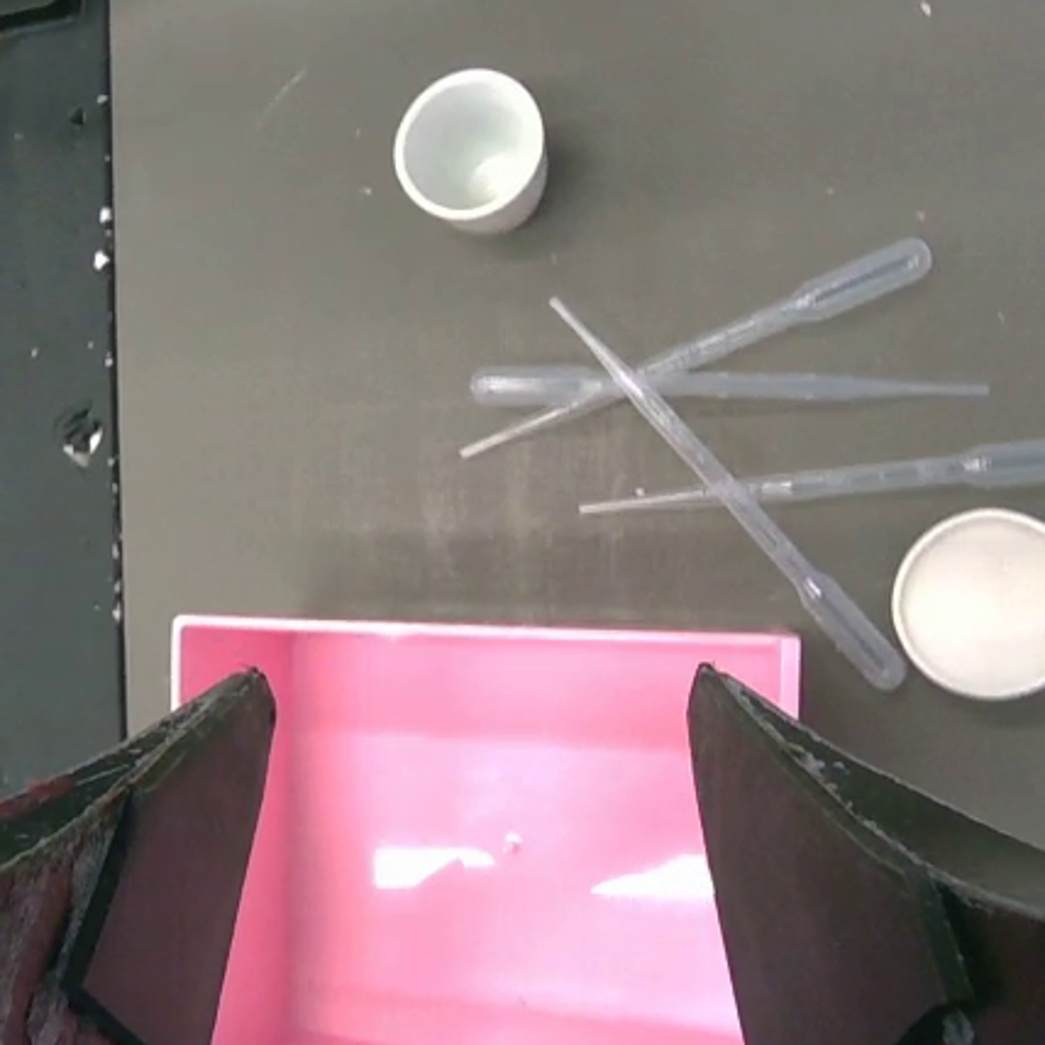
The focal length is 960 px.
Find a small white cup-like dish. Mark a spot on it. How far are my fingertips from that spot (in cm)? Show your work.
Where the fingertips would meet: at (478, 699), depth ≈ 14.9 cm
Small white cup-like dish: at (472, 150), depth ≈ 30.3 cm
Forward = object depth - fingertip depth = 30.3 - 14.9 = 15.4 cm
Right of the fingertips ≈ -0.6 cm
Down from the fingertips ≈ -15.3 cm
Total distance = sqrt(forward^2 + right^2 + down^2) = sqrt(15.4^2 + (-0.6)^2 + (-15.3)^2) = 21.7 cm
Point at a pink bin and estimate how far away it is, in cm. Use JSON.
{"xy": [482, 953], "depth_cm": 31.3}
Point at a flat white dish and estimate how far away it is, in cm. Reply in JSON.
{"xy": [992, 604], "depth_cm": 27.1}
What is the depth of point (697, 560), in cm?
30.2
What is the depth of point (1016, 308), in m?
0.280
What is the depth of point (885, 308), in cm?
28.9
